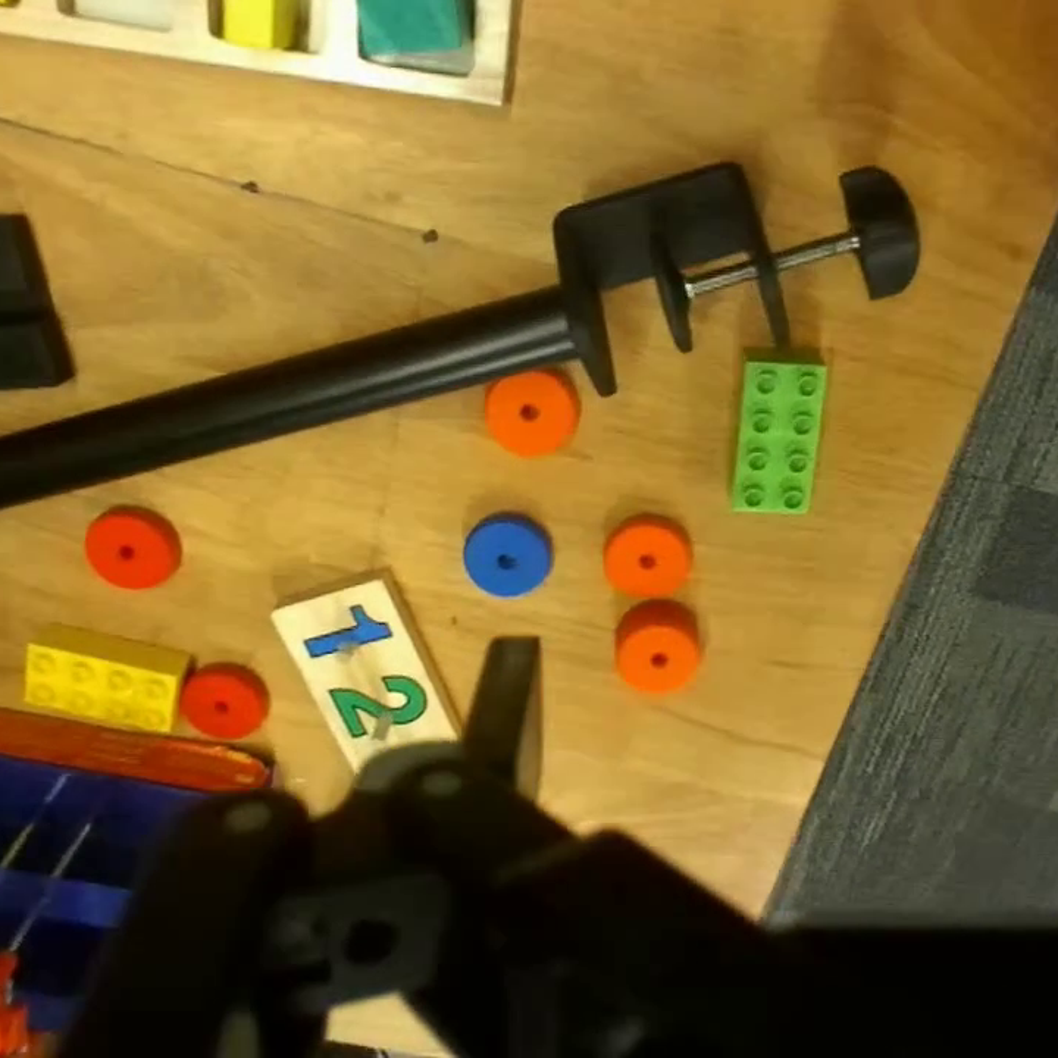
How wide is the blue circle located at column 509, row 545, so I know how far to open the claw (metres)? 0.038 metres.
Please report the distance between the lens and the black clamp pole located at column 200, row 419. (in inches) 15.6 inches.
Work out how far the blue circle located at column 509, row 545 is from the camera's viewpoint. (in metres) 0.455 metres.
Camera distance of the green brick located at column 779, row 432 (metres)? 0.421 metres.
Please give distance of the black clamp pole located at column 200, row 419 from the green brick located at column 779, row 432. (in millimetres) 218 millimetres.
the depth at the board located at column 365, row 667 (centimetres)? 48.6 centimetres.
